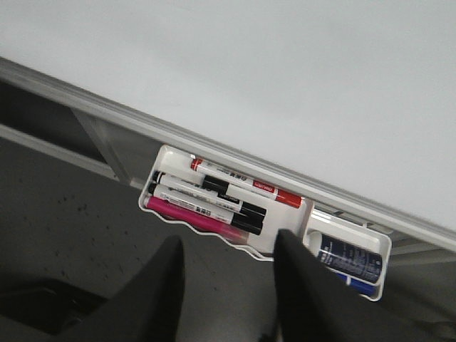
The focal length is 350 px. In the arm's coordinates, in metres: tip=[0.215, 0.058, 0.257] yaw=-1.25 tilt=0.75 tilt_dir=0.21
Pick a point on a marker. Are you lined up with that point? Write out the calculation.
Marker: at (225, 176)
Spot straight below the gripper: (198, 299)
Gap right in the image ≈ 0.024 m
Gap up in the image ≈ 0.132 m
Image right, in the arm's axes = (cos(yaw), sin(yaw)) = (cos(-1.25), sin(-1.25)) = (0.315, -0.949)
Image up, in the arm's axes = (-sin(yaw), cos(yaw)) = (0.949, 0.315)
Move = gap right × image right + gap up × image up = 0.024 × (0.315, -0.949) + 0.132 × (0.949, 0.315) = (0.133, 0.019) m
Target = tip + move = (0.215, 0.058) + (0.133, 0.019) = (0.348, 0.077) m
Length of the move = √(0.133² + 0.019²) = 0.134 m
Lined up (within 0.02 m)? 0.134 ≥ 0.02, so no
